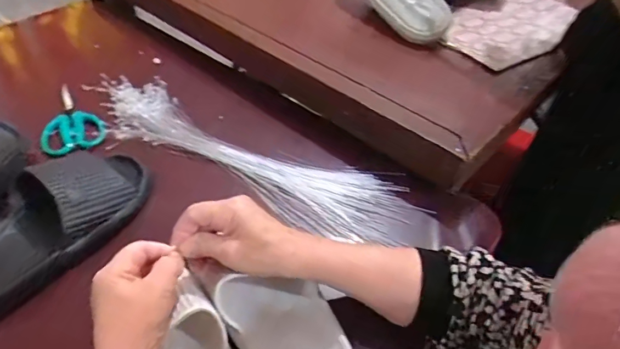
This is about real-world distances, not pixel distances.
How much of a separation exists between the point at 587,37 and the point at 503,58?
11.9 cm

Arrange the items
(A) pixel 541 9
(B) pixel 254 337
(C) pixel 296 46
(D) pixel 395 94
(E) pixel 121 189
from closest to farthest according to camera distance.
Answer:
(B) pixel 254 337 < (E) pixel 121 189 < (D) pixel 395 94 < (C) pixel 296 46 < (A) pixel 541 9

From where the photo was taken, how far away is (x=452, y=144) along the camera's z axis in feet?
1.747

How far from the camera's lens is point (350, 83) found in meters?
0.623

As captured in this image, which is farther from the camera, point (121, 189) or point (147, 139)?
point (147, 139)

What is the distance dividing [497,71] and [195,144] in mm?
467

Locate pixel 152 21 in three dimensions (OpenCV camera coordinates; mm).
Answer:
(-323, -314, 883)

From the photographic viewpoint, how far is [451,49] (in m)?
0.697

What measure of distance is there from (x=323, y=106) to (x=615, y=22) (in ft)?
1.463

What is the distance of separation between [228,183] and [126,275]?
0.251m

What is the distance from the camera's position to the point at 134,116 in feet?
2.182

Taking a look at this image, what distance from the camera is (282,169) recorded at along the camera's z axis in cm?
59.0

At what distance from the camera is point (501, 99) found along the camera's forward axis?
0.635 meters

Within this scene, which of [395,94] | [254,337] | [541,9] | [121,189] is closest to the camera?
[254,337]

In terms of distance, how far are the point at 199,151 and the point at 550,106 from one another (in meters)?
0.553

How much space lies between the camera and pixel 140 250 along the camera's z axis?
373mm

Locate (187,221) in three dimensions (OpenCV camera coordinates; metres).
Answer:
(-0.113, 0.043, 0.397)

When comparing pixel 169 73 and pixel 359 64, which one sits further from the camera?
pixel 169 73

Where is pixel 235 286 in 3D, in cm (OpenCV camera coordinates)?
(-7.5, 11.3, 43.6)

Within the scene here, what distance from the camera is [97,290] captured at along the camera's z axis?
337 millimetres

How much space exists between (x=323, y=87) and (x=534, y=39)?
0.399 meters

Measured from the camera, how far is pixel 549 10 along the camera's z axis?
797mm
